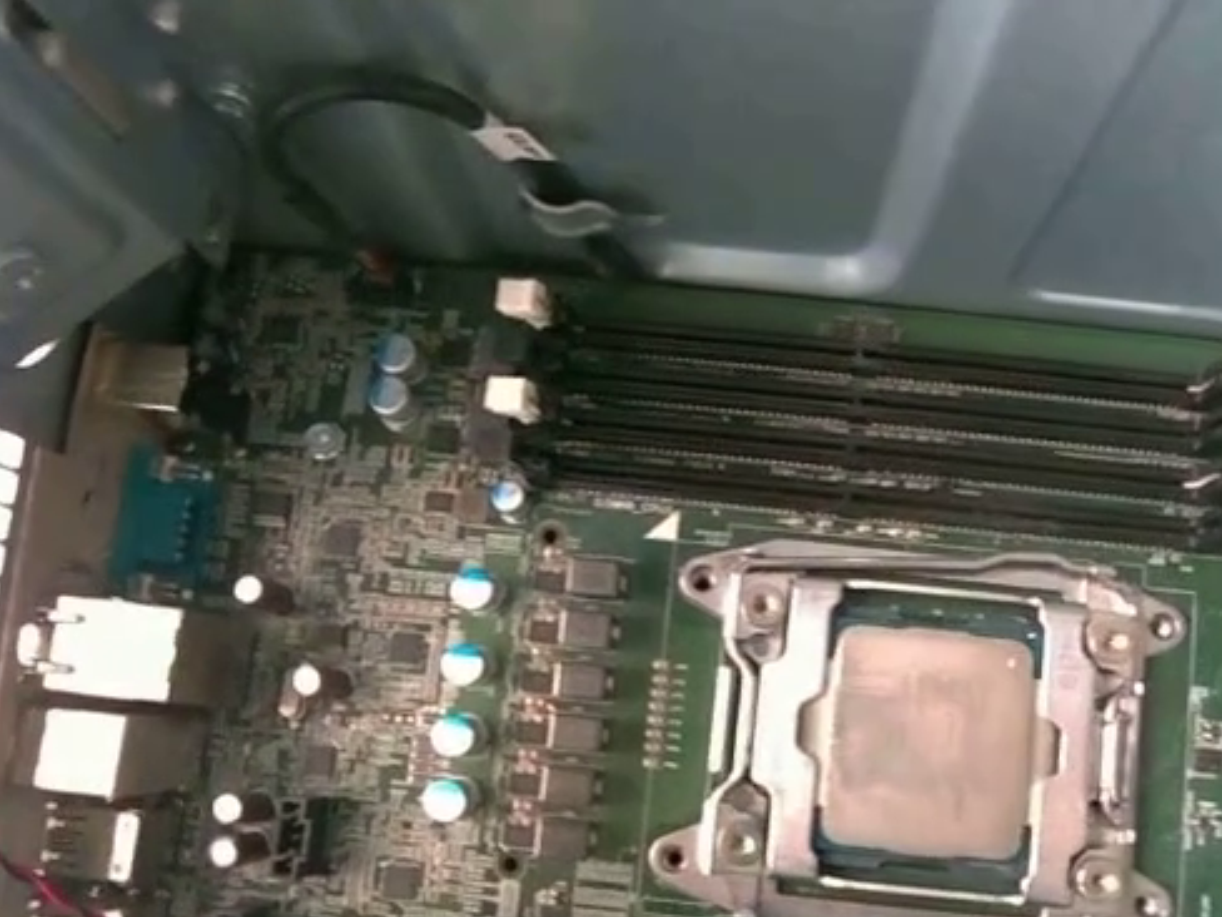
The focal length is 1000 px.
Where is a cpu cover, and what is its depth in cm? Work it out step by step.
Location: (1083, 752)
Edges: (713, 735), (1138, 759)
Apparent size = √((1138 − 713)² + (759 − 735)²) = 426 px
Physical size ≈ 8.3 cm
Depth = focal length × physical size ÷ apparent size = 1000 × 8.3 ÷ 426 = 19.5 cm
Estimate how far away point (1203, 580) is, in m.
0.20
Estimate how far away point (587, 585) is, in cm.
19.5
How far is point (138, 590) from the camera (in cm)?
19.5
